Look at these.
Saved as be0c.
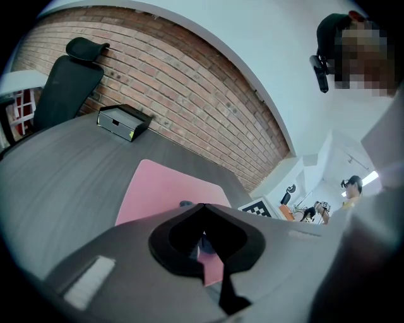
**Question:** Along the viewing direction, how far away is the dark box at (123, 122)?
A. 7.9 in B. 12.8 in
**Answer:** B

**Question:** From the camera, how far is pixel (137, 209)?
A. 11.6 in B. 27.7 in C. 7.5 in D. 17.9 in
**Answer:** C

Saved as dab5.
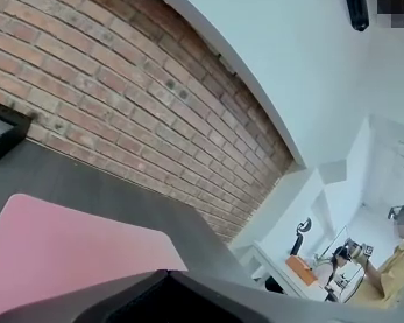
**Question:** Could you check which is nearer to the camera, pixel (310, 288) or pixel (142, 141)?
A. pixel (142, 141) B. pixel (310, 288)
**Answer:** A

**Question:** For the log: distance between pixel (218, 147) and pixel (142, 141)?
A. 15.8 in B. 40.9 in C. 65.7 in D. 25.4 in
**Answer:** A

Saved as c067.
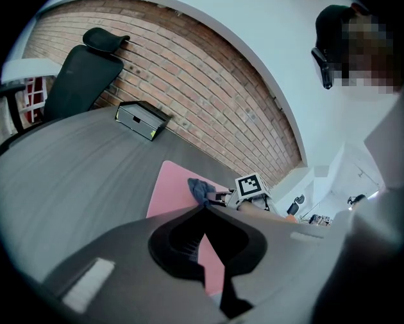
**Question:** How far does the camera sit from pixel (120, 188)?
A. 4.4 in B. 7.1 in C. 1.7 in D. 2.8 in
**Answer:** B

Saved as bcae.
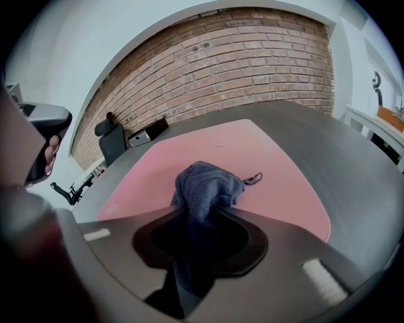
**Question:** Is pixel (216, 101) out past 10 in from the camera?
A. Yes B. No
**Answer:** A

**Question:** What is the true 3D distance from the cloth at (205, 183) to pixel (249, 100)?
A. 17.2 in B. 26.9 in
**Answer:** B

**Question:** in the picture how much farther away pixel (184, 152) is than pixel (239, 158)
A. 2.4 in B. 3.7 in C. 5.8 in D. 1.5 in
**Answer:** B

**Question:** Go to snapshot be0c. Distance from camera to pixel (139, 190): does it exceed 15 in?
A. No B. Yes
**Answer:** A

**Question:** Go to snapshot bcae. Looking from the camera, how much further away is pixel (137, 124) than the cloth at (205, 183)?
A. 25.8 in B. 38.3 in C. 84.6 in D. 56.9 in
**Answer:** A

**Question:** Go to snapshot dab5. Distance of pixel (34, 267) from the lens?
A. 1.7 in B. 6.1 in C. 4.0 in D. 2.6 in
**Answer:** B

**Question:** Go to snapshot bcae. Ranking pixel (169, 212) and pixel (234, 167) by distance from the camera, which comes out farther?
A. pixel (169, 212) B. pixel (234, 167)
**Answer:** B

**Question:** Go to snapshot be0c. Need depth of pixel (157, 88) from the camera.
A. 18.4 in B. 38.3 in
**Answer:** A

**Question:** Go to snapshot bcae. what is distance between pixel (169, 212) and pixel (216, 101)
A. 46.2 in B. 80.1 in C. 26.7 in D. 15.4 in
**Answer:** C

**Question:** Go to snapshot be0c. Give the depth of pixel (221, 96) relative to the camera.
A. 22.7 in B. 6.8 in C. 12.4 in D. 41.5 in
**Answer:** A

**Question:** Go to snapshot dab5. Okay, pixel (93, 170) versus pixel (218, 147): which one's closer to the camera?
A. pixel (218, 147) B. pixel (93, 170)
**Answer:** B

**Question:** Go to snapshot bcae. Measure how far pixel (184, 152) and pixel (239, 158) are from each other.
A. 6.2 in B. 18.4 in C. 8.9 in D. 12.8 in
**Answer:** A

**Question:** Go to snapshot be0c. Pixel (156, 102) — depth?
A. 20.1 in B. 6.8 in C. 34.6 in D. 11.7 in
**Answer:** A

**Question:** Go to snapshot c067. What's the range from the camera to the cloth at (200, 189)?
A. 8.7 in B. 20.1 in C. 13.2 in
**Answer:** C

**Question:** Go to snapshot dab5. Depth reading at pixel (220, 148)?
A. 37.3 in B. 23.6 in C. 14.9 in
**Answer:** A

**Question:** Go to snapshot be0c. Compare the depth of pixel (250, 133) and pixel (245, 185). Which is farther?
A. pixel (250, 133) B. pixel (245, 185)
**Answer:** B

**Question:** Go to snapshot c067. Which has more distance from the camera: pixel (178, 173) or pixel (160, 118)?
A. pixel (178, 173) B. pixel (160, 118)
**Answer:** B

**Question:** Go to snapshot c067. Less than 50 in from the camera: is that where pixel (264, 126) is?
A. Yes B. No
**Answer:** A

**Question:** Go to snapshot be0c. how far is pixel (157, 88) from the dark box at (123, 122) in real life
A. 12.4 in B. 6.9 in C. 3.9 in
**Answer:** A

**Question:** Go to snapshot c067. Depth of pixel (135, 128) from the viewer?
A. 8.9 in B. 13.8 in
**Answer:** B

